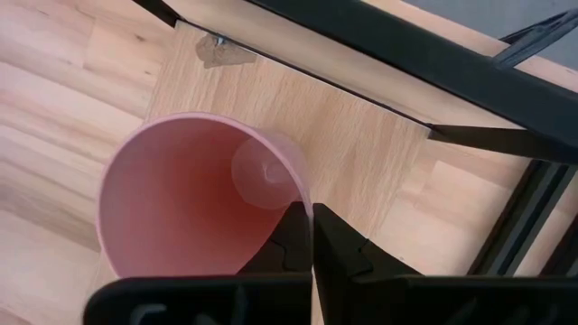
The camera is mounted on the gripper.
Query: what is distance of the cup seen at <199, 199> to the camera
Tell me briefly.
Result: Estimated at 160 mm.
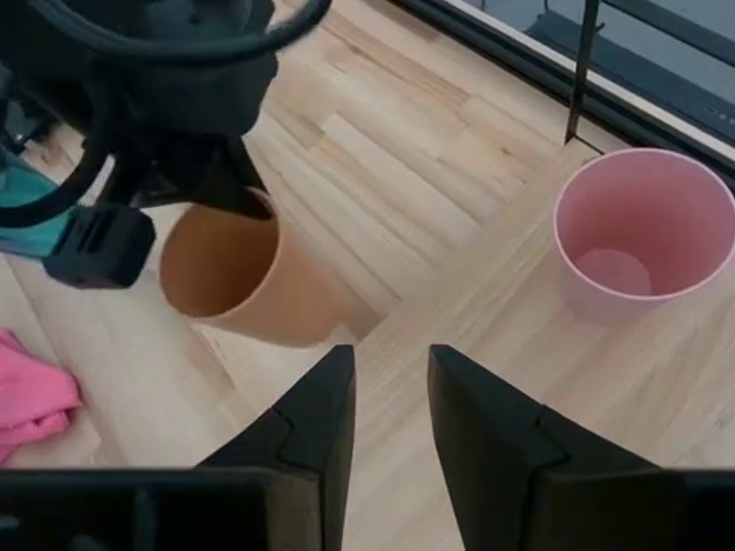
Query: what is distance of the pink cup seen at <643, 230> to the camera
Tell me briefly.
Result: Estimated at 312 mm.
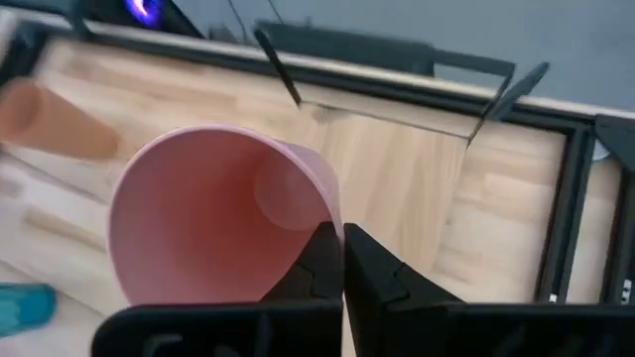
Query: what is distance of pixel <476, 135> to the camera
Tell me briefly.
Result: Estimated at 379 mm.
